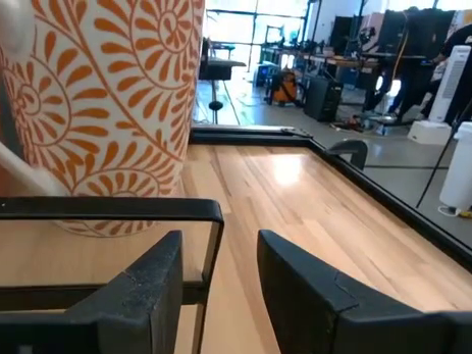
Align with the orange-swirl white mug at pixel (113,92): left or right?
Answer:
left
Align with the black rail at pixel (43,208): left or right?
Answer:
left
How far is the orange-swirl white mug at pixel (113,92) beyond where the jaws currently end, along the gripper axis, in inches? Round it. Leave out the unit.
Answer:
1
